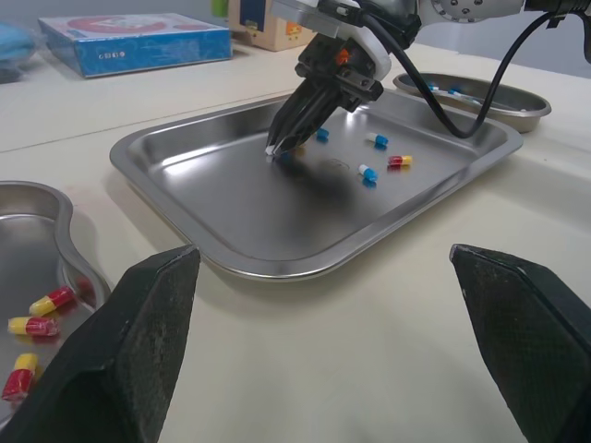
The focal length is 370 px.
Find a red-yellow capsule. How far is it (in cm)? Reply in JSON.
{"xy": [19, 382], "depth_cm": 12.6}
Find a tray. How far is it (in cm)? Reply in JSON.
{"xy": [187, 177], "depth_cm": 26.6}
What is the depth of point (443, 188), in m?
0.232
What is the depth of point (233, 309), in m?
0.168
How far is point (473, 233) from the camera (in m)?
0.229
